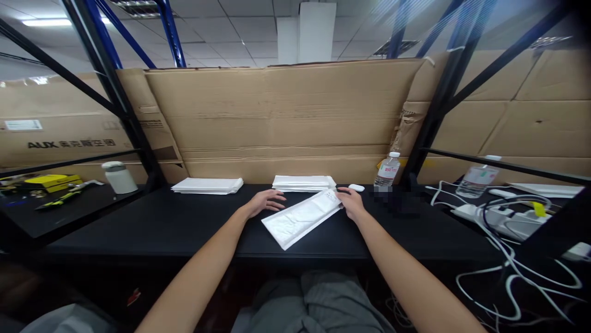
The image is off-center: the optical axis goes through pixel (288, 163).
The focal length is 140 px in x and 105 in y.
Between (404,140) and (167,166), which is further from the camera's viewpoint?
(167,166)

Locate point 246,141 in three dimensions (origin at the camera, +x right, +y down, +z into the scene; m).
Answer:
(-0.180, -0.124, 0.611)

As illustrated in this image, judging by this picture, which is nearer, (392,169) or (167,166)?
(392,169)

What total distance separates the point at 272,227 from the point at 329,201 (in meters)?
0.200

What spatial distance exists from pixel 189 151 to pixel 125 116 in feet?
0.821

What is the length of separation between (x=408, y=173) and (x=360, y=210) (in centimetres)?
42.4

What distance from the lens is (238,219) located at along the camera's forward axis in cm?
36.4

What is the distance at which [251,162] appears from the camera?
0.651m

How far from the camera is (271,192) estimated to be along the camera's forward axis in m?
0.457

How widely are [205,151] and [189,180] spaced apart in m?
0.180

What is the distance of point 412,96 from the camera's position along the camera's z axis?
498mm

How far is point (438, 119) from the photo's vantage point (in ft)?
1.689

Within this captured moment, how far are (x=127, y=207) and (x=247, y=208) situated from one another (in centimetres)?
60.2

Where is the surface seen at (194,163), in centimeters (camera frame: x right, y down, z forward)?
(-43.1, 0.1, 65.4)

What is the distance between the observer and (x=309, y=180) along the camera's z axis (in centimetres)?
57.6

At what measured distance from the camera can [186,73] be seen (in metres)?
0.476

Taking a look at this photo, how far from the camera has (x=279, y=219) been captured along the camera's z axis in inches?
15.33

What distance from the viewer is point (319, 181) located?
1.898ft

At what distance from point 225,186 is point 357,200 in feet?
1.589

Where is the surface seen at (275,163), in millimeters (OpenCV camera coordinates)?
(-55, 0, 644)
